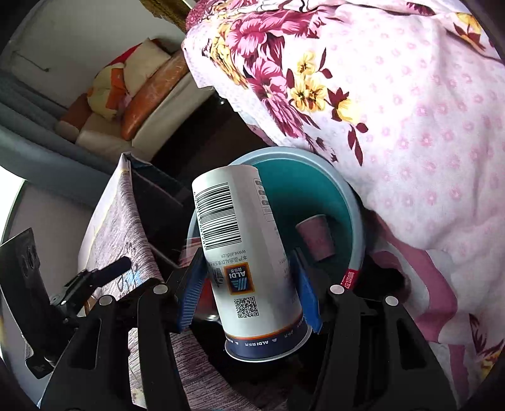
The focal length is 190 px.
Prompt: Sweeping sideways from the photo's centre, which direction gets you to the edge without ever passing the bin at x=355, y=221, left or right? Answer in JSON.
Response: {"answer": "left"}

Prompt: Which side should I shove the bin at x=355, y=221 from, left or right, so it slides out of the frame across the closer side edge? Answer in JSON.
Response: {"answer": "left"}

